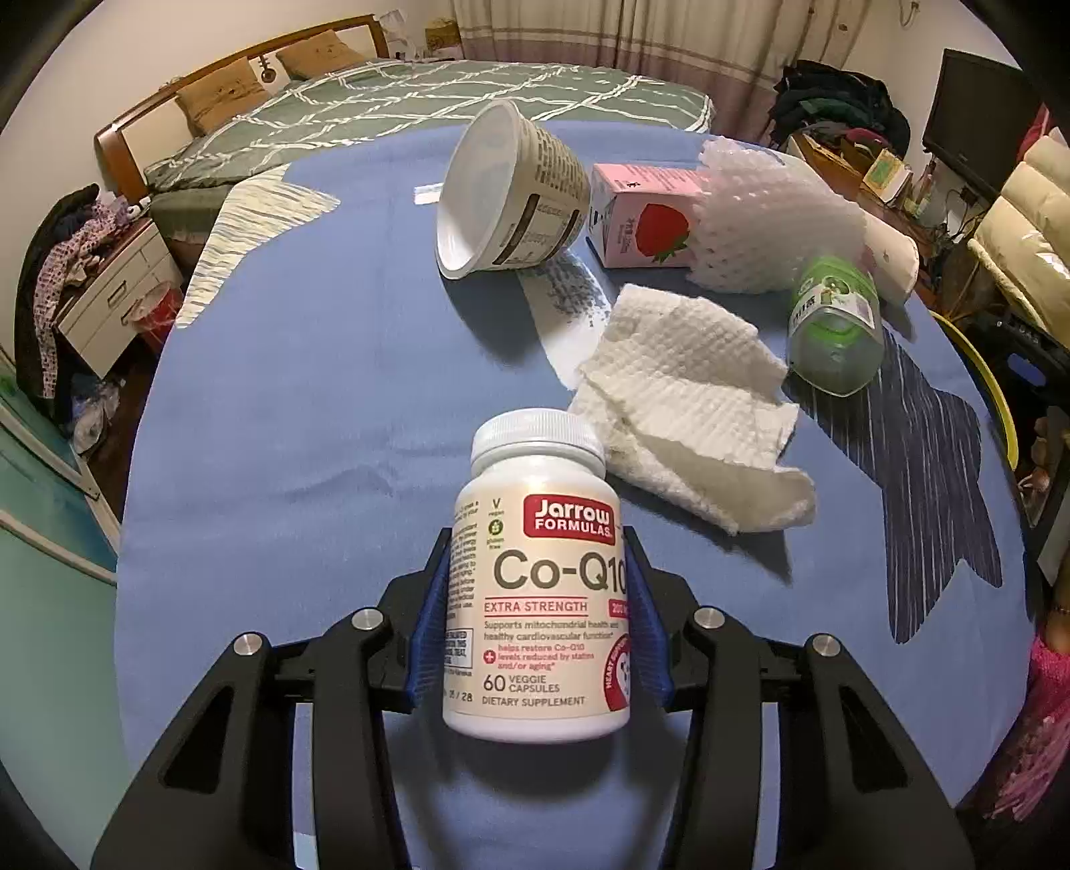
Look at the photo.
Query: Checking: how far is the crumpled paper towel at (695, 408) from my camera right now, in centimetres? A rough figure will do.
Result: ~15 centimetres
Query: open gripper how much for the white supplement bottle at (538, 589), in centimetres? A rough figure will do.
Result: ~4 centimetres
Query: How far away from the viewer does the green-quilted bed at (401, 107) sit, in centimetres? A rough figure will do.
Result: ~101 centimetres
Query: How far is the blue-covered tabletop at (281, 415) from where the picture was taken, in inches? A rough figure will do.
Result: ~6 inches
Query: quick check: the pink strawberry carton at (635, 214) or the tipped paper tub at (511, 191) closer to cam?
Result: the tipped paper tub
